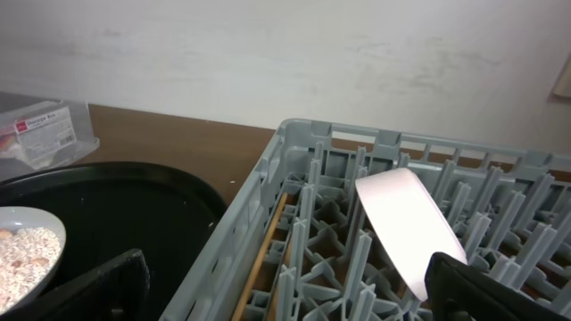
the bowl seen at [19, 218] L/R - left
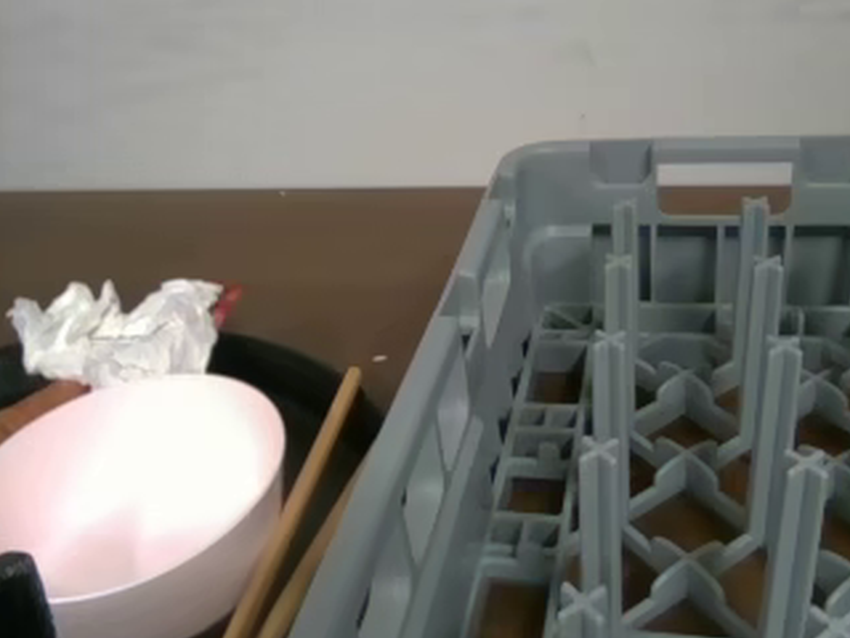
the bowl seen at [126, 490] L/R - left
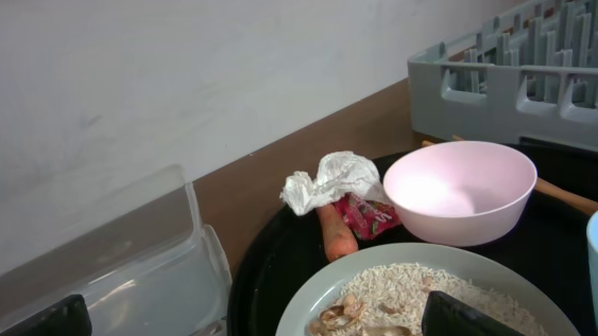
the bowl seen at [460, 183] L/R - right
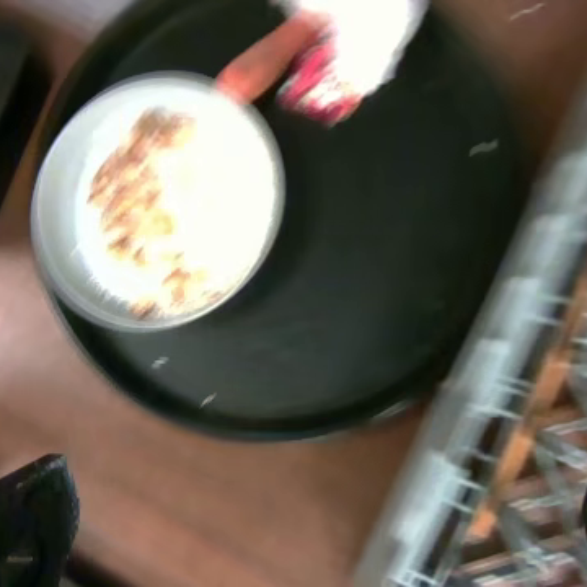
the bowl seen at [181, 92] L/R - left
